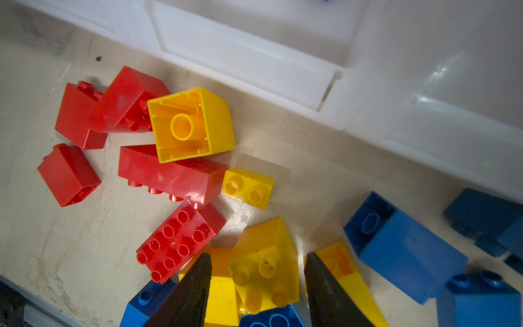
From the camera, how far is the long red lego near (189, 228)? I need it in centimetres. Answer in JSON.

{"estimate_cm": 13.3}

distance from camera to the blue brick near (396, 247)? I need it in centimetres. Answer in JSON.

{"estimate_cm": 9.4}

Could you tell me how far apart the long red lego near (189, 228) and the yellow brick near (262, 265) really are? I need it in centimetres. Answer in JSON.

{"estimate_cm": 6.1}

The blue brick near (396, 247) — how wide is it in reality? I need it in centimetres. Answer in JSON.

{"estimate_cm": 3.1}

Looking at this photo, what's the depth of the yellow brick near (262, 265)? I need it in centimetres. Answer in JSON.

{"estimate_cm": 10.3}

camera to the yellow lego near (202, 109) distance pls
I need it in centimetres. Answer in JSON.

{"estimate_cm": 9.4}

